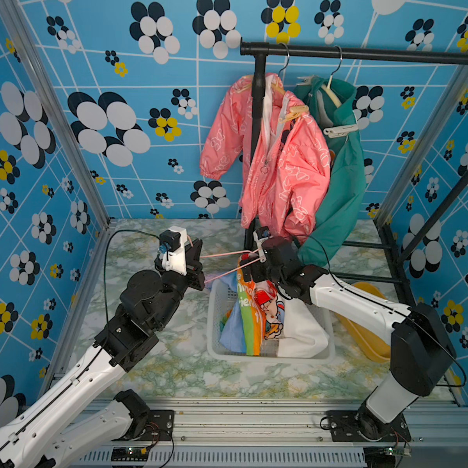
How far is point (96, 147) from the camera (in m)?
1.002
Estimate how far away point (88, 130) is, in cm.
95.6
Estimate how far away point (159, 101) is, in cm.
89.2
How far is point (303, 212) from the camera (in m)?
0.663
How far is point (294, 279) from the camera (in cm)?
63.3
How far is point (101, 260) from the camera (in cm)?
112.7
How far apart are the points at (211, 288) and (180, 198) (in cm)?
46.5
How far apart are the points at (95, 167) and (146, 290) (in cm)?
79.1
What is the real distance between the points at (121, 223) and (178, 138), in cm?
46.1
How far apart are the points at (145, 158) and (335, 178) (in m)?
0.689
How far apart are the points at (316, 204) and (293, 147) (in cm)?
14.5
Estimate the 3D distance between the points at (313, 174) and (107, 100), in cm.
67.4
